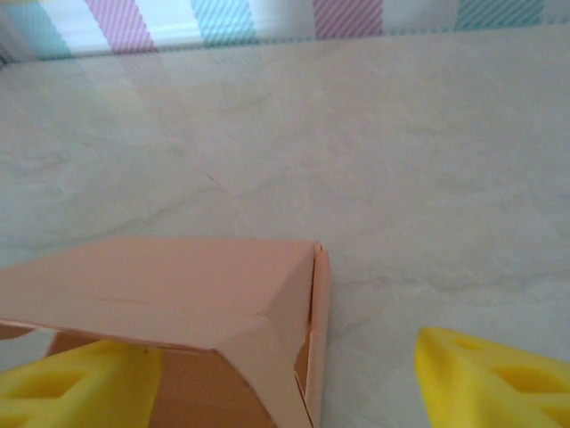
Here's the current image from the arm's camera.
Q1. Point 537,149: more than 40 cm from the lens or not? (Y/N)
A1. N

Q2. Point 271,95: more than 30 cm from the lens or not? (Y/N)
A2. Y

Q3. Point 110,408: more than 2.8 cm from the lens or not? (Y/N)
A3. Y

